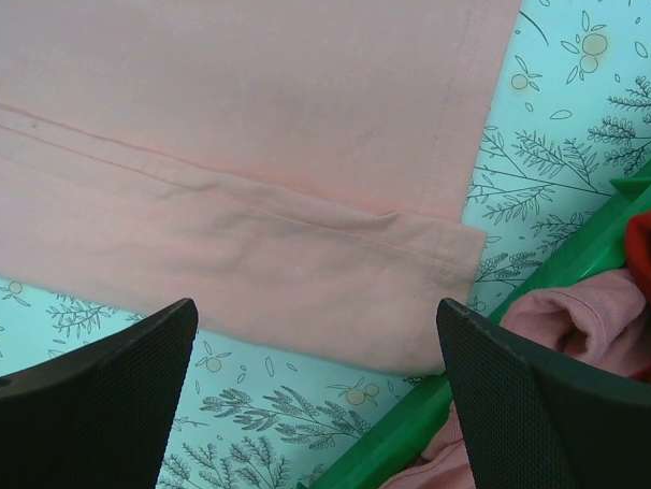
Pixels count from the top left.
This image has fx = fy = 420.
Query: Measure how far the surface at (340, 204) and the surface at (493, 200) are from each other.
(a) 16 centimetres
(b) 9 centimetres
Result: b
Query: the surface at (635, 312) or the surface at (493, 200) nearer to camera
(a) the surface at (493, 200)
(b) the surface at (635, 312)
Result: b
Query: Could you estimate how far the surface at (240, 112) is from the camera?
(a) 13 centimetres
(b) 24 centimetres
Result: b
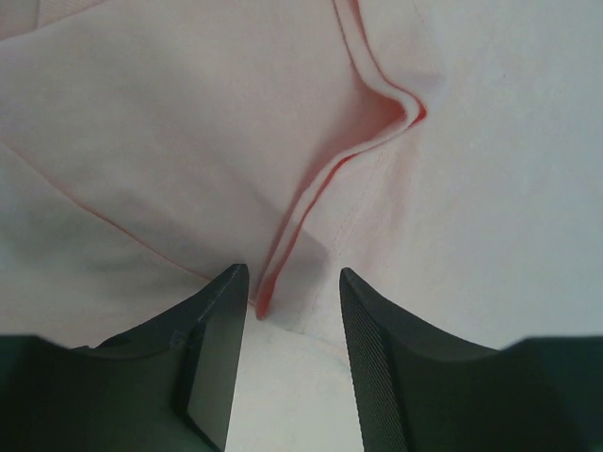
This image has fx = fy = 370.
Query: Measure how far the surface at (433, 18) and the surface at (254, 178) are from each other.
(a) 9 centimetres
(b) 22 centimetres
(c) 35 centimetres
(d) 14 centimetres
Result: a
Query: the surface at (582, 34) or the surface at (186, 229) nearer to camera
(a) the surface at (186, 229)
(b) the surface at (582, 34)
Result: a
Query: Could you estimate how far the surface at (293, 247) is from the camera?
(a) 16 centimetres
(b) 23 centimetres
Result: a
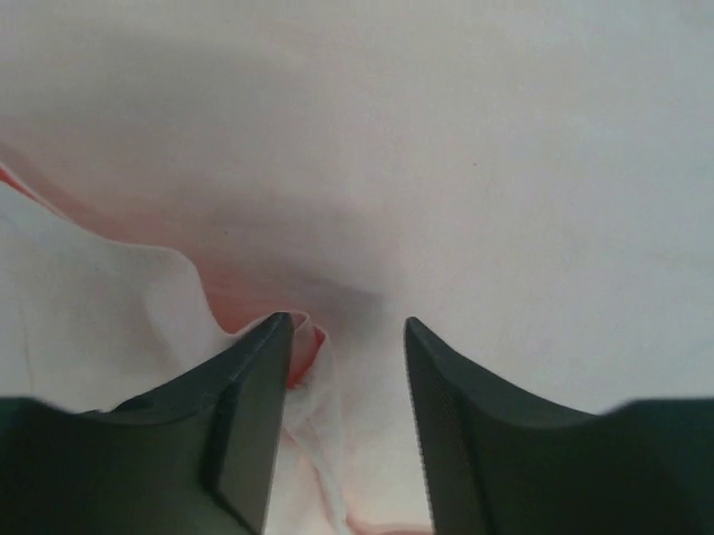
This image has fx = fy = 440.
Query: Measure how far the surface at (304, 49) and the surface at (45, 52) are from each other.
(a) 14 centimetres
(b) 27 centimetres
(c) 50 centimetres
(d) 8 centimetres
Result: d
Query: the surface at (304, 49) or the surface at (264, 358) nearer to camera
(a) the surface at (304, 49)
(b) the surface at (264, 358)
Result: b
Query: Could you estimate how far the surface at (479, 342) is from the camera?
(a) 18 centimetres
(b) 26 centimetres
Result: a
